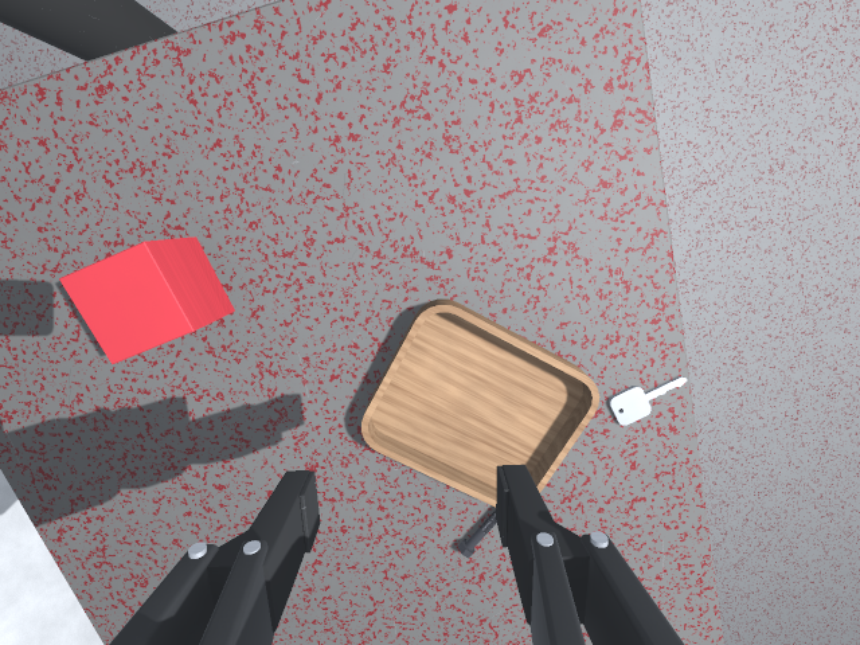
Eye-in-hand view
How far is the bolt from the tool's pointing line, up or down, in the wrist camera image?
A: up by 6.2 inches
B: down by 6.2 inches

B

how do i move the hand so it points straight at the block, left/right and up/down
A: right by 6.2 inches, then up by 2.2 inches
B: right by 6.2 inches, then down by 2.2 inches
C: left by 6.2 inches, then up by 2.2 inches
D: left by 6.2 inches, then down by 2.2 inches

C

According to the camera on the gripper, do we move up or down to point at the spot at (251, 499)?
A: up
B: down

B

